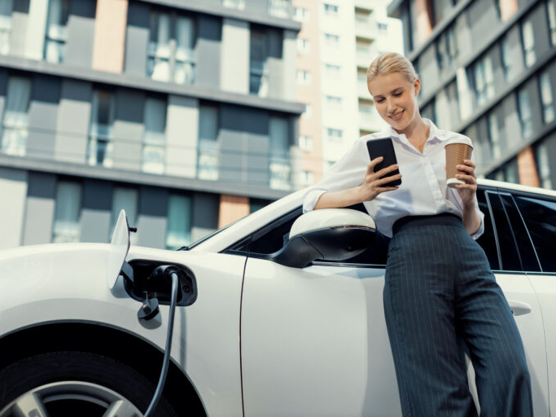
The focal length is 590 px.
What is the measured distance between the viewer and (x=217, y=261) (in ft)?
6.69

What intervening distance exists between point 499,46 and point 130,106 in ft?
48.8

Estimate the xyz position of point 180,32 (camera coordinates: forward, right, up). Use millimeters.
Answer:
(19411, -3217, 5806)

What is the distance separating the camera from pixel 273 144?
1928 cm

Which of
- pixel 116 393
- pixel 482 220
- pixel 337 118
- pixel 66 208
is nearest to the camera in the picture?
pixel 116 393

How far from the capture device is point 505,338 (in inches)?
71.4

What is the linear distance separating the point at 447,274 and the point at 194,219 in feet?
52.6

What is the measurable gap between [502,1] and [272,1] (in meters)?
9.48

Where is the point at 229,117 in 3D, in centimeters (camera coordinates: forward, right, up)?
(1884, -156, 290)

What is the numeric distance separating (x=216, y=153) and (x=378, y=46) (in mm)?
28618

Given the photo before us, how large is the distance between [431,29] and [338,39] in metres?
15.1

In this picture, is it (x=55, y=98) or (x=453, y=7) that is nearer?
(x=55, y=98)

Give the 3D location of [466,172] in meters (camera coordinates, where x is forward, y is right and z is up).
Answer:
(1.92, 0.62, 0.12)

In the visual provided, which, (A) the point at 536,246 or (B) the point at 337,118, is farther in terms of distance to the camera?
(B) the point at 337,118

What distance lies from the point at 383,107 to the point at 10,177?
16236 mm

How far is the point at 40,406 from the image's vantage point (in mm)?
1728

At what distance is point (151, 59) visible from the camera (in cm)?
1899

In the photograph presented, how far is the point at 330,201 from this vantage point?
6.83ft

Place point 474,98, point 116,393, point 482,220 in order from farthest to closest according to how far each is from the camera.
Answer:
point 474,98, point 482,220, point 116,393

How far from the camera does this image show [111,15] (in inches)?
727

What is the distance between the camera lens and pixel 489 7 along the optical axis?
948 inches

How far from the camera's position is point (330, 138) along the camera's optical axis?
3976cm
